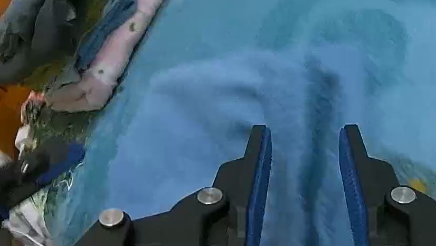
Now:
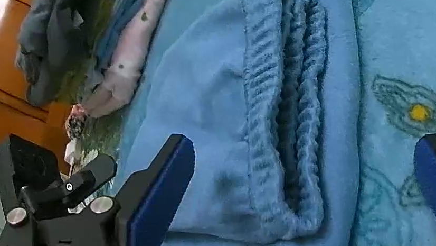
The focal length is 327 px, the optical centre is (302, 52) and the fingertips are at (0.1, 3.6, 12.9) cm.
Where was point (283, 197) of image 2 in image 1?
[303, 245]
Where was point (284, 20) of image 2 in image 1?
[313, 92]
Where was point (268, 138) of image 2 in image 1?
[295, 194]
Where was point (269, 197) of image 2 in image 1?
[292, 243]
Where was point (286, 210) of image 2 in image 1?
out of view
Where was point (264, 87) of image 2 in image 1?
[288, 148]
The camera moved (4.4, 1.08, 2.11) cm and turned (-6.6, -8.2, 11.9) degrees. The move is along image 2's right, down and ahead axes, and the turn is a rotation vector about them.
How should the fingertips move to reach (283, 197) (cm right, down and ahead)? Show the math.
Same point in image 1: (303, 245)
Lens distortion: significant, but it mostly cancels in the depth
Corrected for the turn = (303, 245) rotated by (6.6, 8.2, -11.9) degrees = (383, 192)
Shift in x = 383 − 283 = 100 px
Pixels from centre = 383 − 302 = 81 px
Depth = (focal length × move right − pixels from centre × move ahead) / shift = (327 × 4.4 − 81 × 2.11) / 100 = (1438.8 − 170.91) / 100 = 1267.89 / 100 = 12.7 cm
Right of the camera ≈ -0.8 cm
Down from the camera ≈ 6.0 cm
Offset = (right, down, depth) − fingertips = (-0.8, 6.0, 12.7) − (0.1, 3.6, 12.9) = (-0.9, 2.4, -0.2) cm
If I closed now, would that point be between the fingertips? no
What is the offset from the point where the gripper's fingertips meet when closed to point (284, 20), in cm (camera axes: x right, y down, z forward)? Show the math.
Same point in image 1: (313, 92)
Lens distortion: small
Corrected for the turn = (313, 92) rotated by (6.6, 8.2, -11.9) degrees = (364, 47)
Shift in x = 364 − 284 = 80 px
Pixels from centre = 364 − 302 = 62 px
Depth = (focal length × move right − pixels from centre × move ahead) / shift = (327 × 4.4 − 62 × 2.11) / 80 = (1438.8 − 130.82) / 80 = 1307.98 / 80 = 16.3 cm
Right of the camera = (x − centre x) × depth / focal length = (284 − 302) × 16.3 / 327 = -0.9 cm
Down from the camera = (y − centre y) × depth / focal length = (20 − 52) × 16.3 / 327 = -1.6 cm
Offset = (right, down, depth) − fingertips = (-0.9, -1.6, 16.3) − (0.1, 3.6, 12.9) = (-1.0, -5.2, 3.4) cm
If I closed now, would that point be between the fingertips? no
